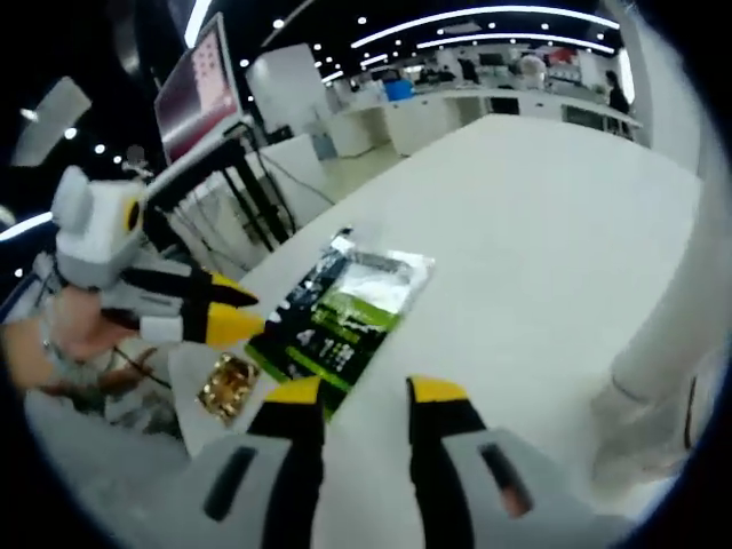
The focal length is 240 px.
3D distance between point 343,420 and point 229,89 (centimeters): 44
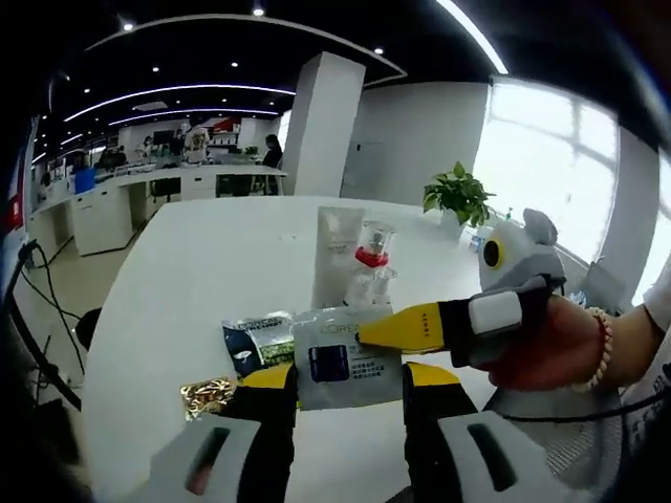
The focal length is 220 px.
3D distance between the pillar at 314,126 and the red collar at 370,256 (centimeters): 265
